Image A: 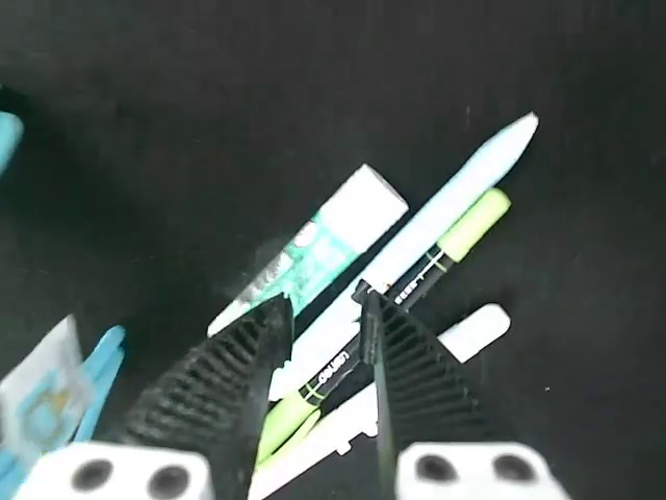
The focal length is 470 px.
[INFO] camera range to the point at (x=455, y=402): 92 mm.
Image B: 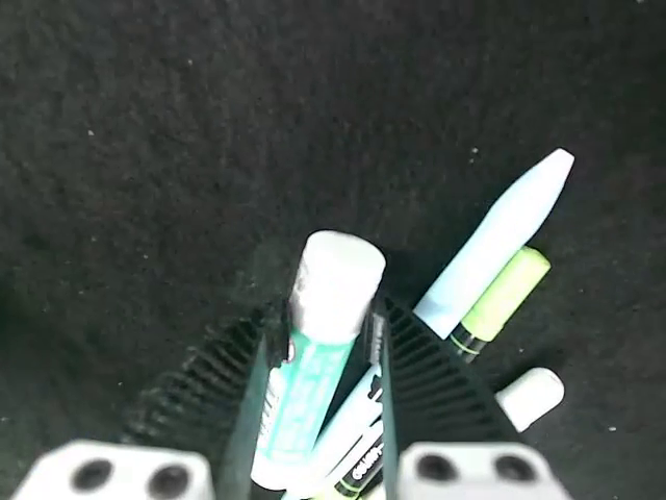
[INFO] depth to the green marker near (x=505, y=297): 123 mm.
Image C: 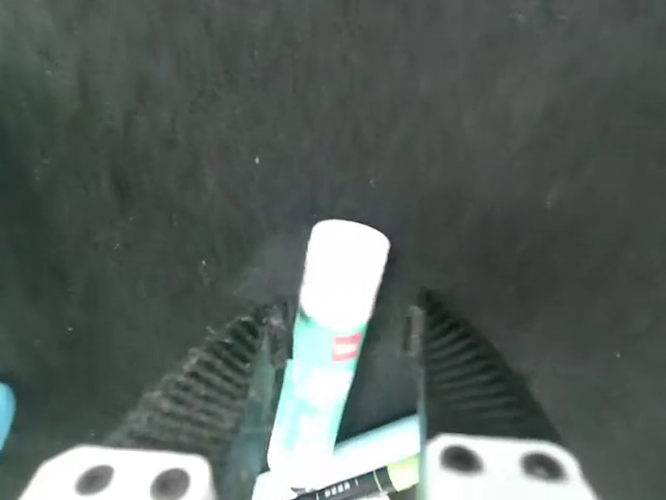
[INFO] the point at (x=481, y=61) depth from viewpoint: 116 mm.
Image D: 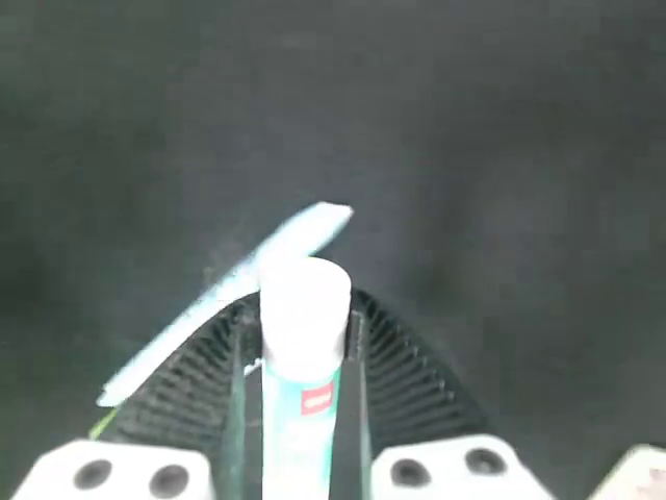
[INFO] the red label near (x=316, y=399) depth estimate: 126 mm.
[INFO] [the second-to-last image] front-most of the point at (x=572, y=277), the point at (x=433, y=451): The point at (x=433, y=451).
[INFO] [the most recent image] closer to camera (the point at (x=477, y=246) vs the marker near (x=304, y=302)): The marker near (x=304, y=302).
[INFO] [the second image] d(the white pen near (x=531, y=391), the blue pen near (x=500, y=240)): 51 mm.
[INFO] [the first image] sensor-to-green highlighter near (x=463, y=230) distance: 164 mm.
